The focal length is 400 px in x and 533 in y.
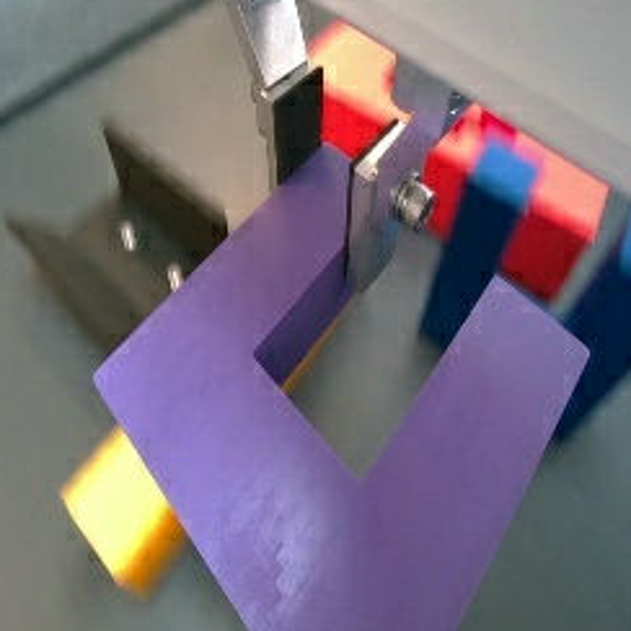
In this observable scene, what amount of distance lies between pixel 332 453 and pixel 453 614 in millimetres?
39

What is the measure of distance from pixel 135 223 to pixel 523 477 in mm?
285

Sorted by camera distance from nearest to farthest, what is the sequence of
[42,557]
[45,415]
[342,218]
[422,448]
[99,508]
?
1. [422,448]
2. [342,218]
3. [99,508]
4. [42,557]
5. [45,415]

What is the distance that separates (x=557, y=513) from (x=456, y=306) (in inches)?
3.96

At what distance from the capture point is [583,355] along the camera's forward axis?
11.8 centimetres

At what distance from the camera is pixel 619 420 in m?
0.251

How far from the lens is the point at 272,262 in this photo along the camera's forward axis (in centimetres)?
13.4

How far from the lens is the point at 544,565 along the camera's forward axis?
0.210 m

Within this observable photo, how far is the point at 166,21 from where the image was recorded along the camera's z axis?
1.496ft

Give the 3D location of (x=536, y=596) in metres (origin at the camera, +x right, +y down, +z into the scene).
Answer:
(0.111, 0.106, 0.203)

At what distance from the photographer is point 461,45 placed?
0.219 ft

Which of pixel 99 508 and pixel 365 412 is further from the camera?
pixel 365 412

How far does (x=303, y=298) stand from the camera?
131 millimetres

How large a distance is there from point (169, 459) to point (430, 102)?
0.099 m

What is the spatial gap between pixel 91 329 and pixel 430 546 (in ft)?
0.803

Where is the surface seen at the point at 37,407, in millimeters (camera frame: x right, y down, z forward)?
(-166, 41, 236)

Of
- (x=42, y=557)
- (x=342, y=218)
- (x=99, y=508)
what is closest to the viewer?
(x=342, y=218)

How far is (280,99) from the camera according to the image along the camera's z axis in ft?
0.431

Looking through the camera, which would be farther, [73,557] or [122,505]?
[73,557]

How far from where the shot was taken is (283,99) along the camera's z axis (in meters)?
0.132

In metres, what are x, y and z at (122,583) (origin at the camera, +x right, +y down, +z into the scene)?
(-0.083, 0.086, 0.170)

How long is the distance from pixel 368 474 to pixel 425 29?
0.251 feet

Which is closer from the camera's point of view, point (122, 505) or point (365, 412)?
point (122, 505)
